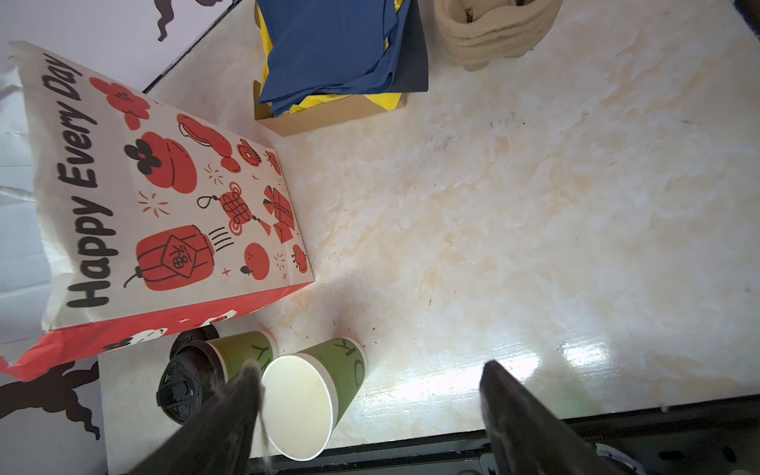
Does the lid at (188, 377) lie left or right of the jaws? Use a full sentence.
The side of the gripper that the lid at (188, 377) is on is the left.

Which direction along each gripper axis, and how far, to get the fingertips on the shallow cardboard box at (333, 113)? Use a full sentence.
The fingertips will meet the shallow cardboard box at (333, 113) after a gripper-frame move of 4.3 cm left, 5.3 cm up and 31.9 cm forward.

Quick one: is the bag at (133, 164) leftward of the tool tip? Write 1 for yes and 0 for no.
1

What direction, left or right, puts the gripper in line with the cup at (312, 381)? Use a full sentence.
To bring the tool in line with the cup at (312, 381), nudge it left.

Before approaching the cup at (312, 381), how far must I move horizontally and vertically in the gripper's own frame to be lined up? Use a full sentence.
To center the cup at (312, 381) on the tool axis, the gripper moves 5.0 cm left and 14.6 cm down.

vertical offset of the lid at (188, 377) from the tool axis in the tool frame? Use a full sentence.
For the arm to point straight at the lid at (188, 377), its up/down shift in the gripper's frame is 18.9 cm down.

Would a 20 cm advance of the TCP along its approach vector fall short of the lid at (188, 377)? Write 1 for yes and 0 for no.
0

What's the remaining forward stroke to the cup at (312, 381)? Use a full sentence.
Measured along the approach axis, the fingertips are short of the cup at (312, 381) by 10.0 cm.

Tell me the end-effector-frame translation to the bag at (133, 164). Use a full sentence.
The fingertips will meet the bag at (133, 164) after a gripper-frame move of 18.3 cm left, 3.4 cm up and 14.8 cm forward.

